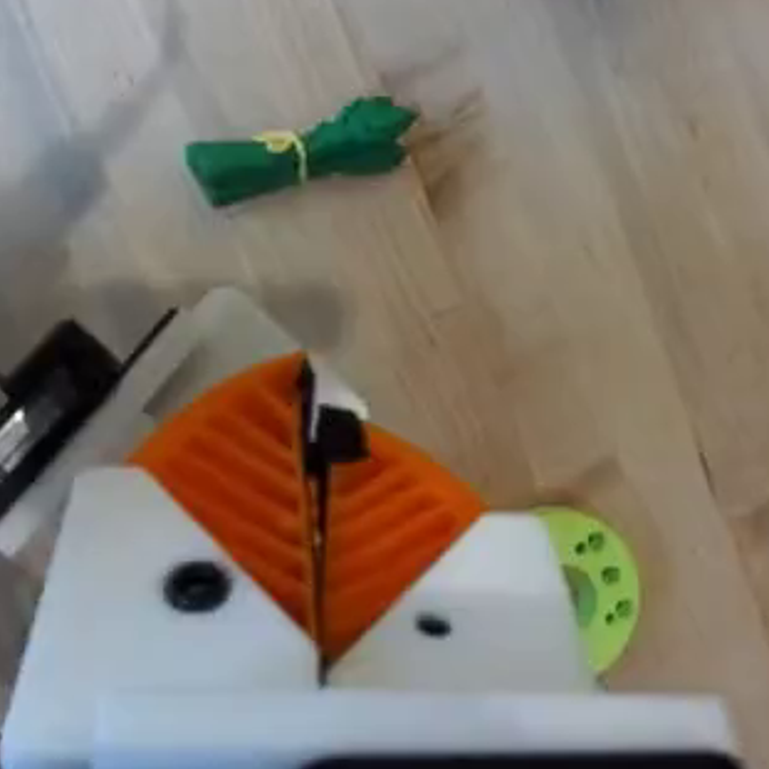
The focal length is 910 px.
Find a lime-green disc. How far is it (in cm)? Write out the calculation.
Position in the image: (592, 547)
Edge pixels: (575, 511), (625, 648)
Size in the image = √((625 − 575)² + (648 − 511)²) = 146 px
Physical size ≈ 7.4 cm
Depth = focal length × physical size / size in the image = 910 × 7.4 / 146 = 46.1 cm
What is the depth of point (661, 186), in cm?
45.7
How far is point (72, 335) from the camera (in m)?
0.221
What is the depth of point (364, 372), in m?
0.429
